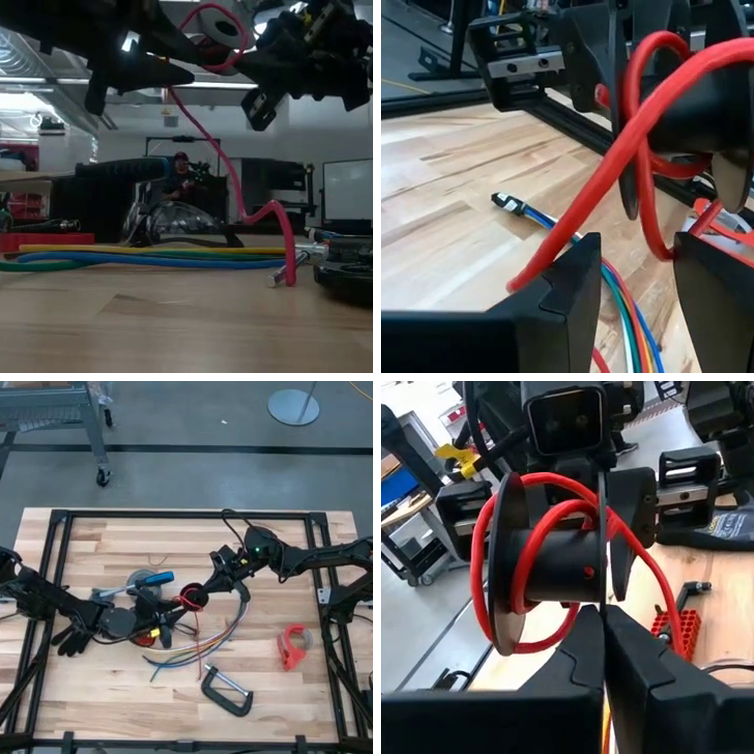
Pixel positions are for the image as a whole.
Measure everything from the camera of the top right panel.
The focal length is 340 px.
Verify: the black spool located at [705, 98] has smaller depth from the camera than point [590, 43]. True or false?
True.

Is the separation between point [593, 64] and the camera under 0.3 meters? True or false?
True.

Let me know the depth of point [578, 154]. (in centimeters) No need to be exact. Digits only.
57

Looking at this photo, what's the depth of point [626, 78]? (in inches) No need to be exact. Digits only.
4

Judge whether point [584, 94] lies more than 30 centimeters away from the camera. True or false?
False.

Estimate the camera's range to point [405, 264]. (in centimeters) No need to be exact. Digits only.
30

